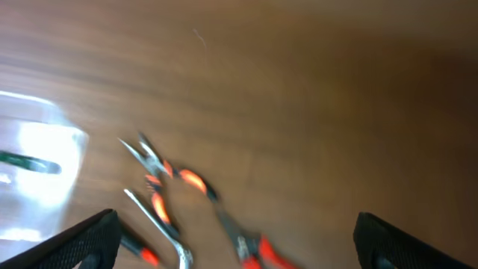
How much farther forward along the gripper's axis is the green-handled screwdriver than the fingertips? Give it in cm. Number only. 21.2
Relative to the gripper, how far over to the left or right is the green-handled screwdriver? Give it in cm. 28.2 to the left
